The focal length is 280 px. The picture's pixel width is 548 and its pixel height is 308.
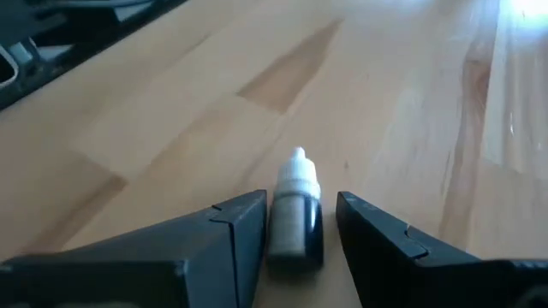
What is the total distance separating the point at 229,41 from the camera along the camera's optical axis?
199mm

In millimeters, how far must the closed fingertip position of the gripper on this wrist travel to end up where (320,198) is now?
13

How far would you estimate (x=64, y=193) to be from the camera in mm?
121

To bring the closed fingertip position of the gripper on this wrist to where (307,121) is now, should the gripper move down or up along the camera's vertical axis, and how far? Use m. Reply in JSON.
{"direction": "up", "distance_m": 0.037}

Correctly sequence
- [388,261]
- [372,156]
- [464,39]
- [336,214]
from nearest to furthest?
[388,261], [336,214], [372,156], [464,39]

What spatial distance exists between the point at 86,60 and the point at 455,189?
23.1 cm

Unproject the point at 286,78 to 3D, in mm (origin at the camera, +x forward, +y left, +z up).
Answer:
(172, -4, 48)

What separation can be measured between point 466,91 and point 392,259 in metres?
0.146

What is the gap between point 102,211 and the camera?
0.115 metres

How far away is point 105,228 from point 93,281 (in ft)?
0.293

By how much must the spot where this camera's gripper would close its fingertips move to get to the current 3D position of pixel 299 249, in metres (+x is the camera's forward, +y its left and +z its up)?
(-0.017, 0.004, -0.013)

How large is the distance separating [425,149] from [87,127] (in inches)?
6.87

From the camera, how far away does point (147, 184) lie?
0.407 feet

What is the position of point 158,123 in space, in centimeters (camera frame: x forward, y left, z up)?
(14.7, 6.4, 1.7)

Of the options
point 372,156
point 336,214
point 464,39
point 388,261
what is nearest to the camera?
point 388,261

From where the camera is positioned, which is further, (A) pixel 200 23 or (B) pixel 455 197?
(A) pixel 200 23

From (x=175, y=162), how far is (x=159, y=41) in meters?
0.115

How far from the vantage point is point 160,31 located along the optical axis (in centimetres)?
20.8

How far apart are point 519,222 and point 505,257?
0.063ft

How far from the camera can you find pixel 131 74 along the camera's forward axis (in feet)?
0.573

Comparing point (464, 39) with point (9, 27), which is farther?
point (464, 39)

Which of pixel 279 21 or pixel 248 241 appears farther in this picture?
pixel 279 21

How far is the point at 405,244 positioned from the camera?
64 millimetres

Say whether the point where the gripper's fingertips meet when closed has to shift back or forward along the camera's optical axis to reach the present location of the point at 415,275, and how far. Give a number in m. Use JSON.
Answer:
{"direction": "back", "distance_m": 0.053}

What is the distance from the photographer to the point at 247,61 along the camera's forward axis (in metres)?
0.184

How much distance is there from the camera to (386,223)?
0.076m

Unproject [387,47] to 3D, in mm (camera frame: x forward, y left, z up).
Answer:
(195, -76, 76)
